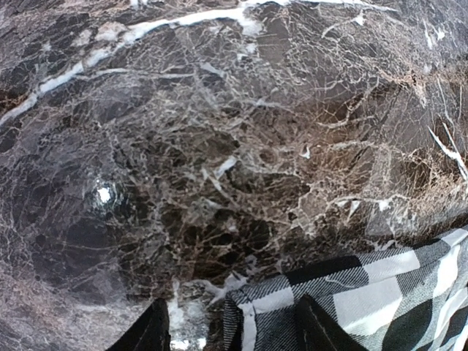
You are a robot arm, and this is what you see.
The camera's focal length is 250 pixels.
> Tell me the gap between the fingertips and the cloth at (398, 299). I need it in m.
0.082 meters.
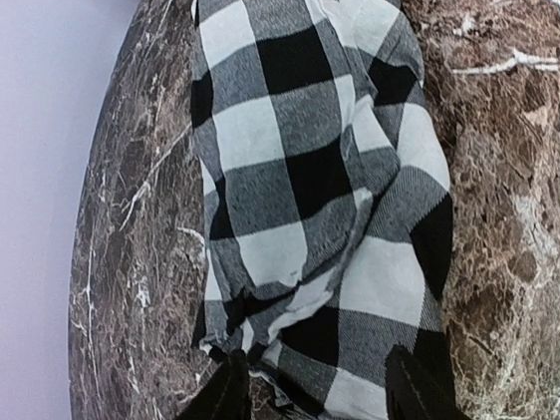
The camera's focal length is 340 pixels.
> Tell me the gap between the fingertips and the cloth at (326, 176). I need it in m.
0.112 meters.
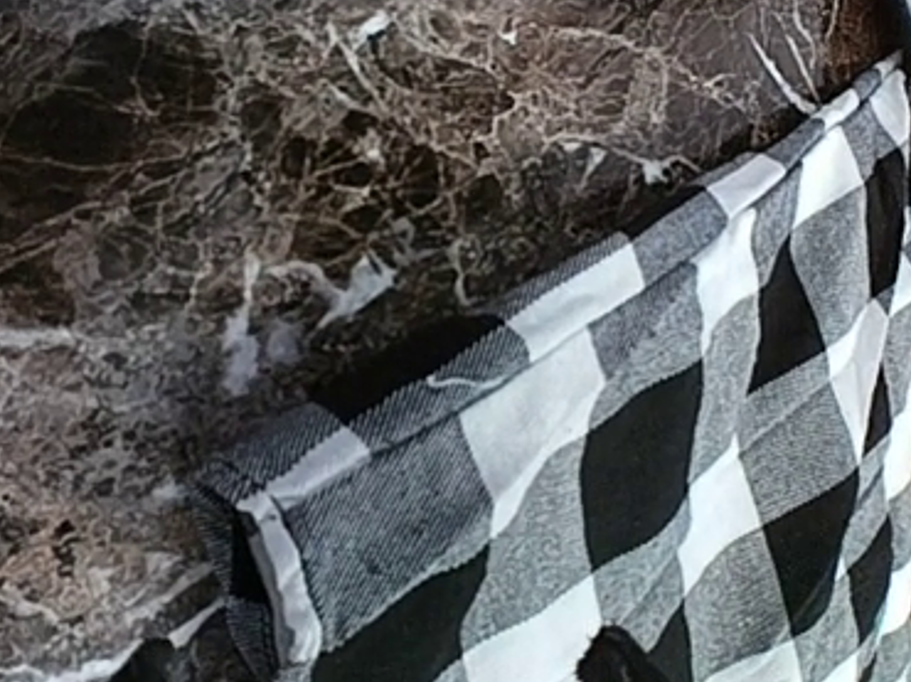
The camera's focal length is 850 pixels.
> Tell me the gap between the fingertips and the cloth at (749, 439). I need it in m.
0.167 meters.
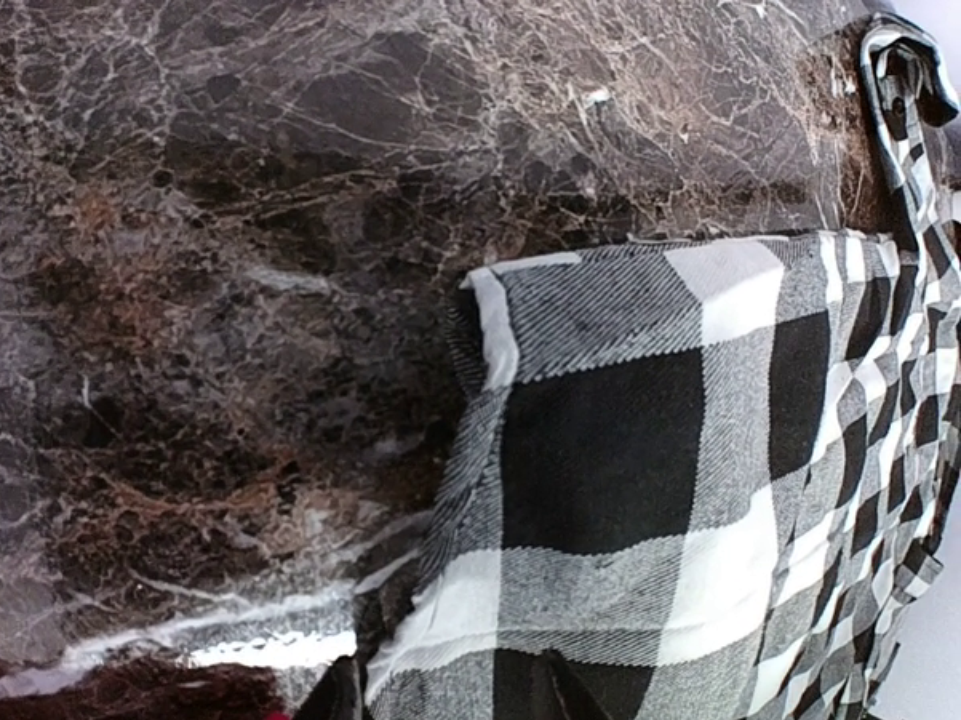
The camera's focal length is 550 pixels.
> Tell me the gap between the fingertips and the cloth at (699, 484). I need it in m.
0.062 meters.
